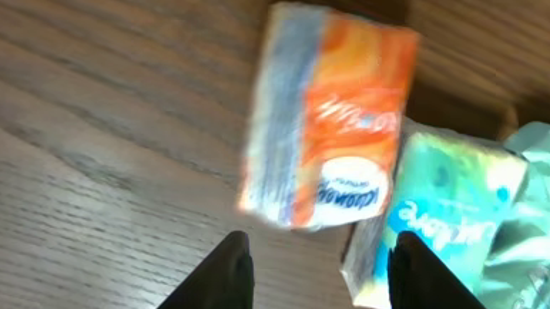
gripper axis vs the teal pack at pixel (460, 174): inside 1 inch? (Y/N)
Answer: N
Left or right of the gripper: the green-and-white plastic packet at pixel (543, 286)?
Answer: Hmm, right.
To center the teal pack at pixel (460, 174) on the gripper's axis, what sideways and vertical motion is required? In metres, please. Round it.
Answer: To center the teal pack at pixel (460, 174) on the tool axis, the gripper moves 0.05 metres right and 0.03 metres down.
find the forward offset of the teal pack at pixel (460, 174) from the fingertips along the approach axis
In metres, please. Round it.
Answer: About 0.07 metres, forward only.
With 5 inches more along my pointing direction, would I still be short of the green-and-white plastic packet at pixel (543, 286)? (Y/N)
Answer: N
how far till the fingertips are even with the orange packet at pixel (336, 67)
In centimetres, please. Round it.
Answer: 7 centimetres ahead.
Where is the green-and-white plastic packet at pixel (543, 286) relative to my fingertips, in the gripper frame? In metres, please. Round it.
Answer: Shift 0.09 metres right, 0.08 metres down and 0.06 metres forward.
